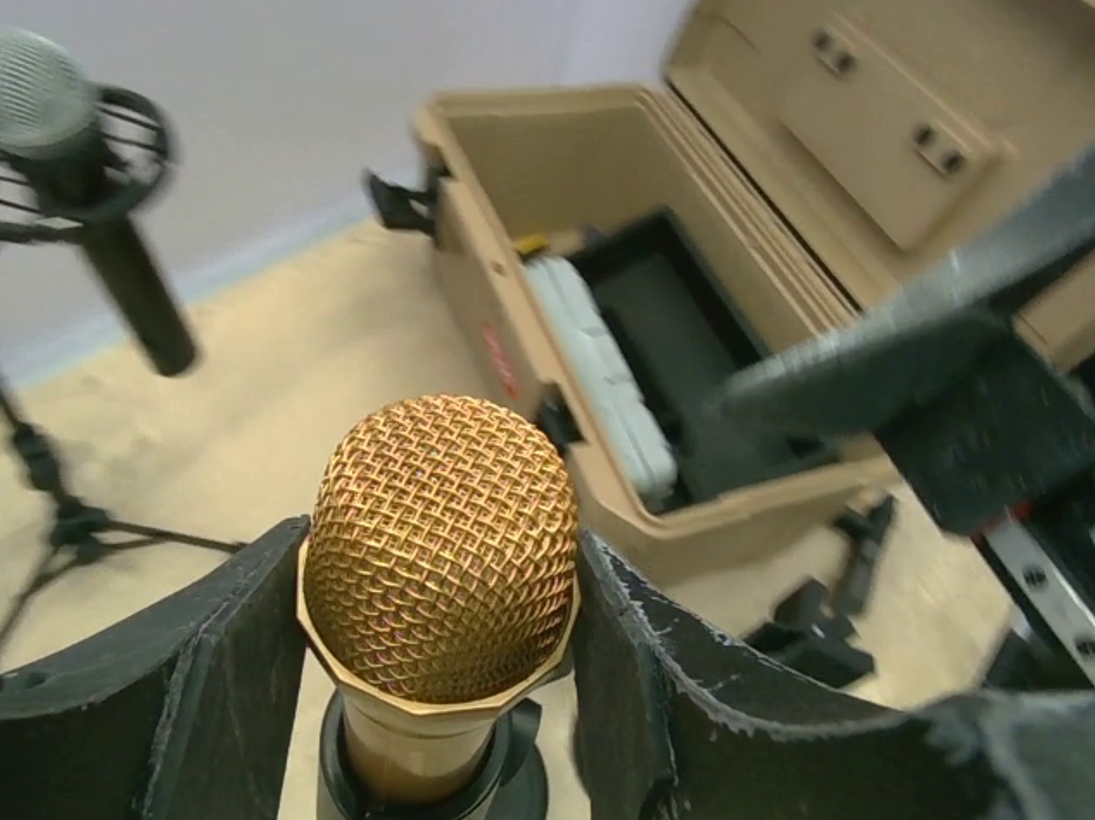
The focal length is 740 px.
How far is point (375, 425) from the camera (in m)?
0.12
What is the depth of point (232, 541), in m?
0.56
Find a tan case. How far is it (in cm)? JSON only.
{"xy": [819, 113], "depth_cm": 56.3}
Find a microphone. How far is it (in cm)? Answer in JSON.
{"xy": [437, 586], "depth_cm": 10.8}
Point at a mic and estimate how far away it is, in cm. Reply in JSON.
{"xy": [31, 99], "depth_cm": 30.9}
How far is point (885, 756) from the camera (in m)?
0.04
